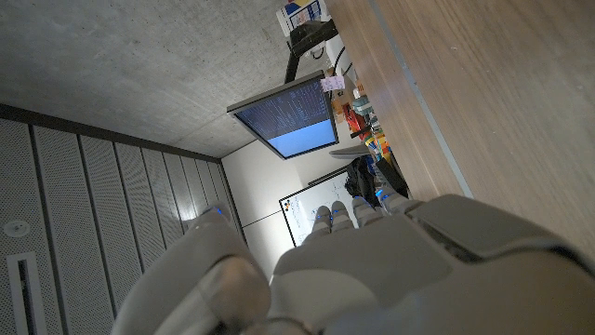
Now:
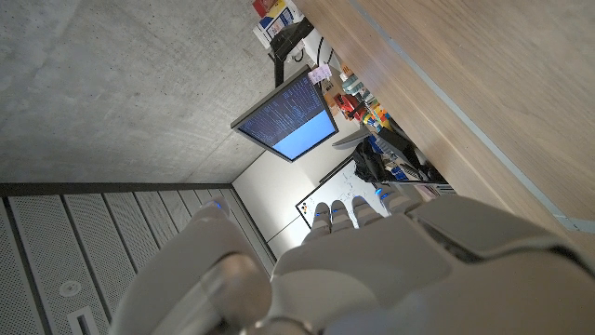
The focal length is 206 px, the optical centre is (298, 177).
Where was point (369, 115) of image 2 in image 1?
[372, 139]
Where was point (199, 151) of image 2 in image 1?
[193, 118]
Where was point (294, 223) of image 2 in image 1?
[274, 216]
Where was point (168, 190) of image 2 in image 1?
[152, 149]
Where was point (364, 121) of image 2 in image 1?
[366, 143]
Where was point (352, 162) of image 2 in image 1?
[345, 174]
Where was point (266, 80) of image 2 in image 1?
[279, 67]
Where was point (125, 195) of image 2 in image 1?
[103, 143]
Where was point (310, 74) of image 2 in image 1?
[322, 81]
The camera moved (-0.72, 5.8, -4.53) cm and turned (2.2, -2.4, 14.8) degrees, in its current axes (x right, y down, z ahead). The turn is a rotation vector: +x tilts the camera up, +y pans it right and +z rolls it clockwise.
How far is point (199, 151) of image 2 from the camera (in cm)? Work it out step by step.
In image 1: (193, 118)
Lens distortion: small
Without the rotation = (193, 118) rotated by (-2.2, 2.4, -14.8) degrees = (194, 154)
Shift in x = 194 - 199 = -5 px, too small to triangulate
Depth by eye ≈ 185.2 cm
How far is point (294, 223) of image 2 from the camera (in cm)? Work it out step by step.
In image 1: (274, 216)
Lens distortion: small
Without the rotation = (274, 216) rotated by (-2.2, 2.4, -14.8) degrees = (294, 228)
Shift in y = 228 - 223 = 5 px, too small to triangulate
Depth by eye ≈ 247.3 cm
